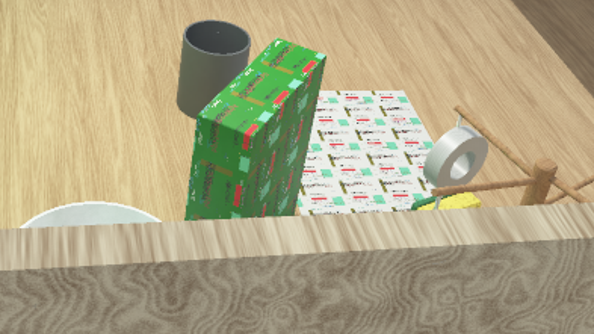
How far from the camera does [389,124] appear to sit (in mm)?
1263

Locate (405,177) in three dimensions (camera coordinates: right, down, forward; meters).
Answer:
(0.133, 0.012, 1.179)

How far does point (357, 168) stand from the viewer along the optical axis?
3.865ft

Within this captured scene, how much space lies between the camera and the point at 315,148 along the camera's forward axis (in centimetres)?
119.6

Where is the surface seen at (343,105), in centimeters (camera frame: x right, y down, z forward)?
(6.3, -8.3, 128.3)

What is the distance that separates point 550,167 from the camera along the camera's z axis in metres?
0.82

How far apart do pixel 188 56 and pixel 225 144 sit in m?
0.34

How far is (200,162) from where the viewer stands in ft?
2.87

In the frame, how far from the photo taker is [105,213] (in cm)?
95.8

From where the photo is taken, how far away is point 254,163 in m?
0.87

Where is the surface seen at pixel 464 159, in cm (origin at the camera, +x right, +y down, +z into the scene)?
(16.1, -0.8, 92.8)

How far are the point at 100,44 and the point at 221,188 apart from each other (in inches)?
20.00

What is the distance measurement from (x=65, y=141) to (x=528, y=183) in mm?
564

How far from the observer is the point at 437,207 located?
2.474ft

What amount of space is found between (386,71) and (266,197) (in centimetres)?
47.7

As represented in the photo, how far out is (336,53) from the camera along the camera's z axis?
54.57 inches
